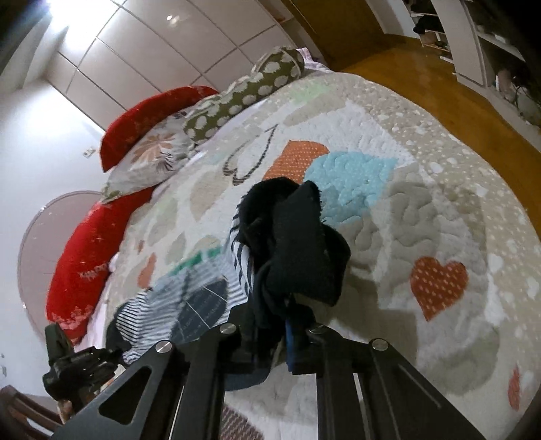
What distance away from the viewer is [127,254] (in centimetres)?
54.2

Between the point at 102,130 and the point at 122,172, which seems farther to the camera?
the point at 102,130

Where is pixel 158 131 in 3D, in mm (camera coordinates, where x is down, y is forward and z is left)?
(-399, 663, 424)

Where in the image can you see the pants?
(297, 244)

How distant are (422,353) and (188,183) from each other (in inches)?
19.39

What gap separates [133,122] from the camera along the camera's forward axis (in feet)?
1.968

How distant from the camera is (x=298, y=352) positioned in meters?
0.069

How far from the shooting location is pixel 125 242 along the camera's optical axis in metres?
0.599

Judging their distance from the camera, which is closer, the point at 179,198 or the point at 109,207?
the point at 179,198

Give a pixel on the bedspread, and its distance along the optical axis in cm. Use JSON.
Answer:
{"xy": [422, 203], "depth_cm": 13.0}

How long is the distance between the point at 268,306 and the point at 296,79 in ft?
1.872

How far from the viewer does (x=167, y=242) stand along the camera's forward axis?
37.8cm

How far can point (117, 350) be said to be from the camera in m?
0.223

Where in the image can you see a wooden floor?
(456, 90)

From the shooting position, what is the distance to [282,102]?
0.380 meters

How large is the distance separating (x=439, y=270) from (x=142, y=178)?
2.572ft

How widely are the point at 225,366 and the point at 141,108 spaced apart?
0.903 meters

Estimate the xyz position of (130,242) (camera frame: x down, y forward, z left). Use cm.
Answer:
(3.1, 57.0, 44.3)

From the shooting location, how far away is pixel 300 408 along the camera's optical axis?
110 millimetres
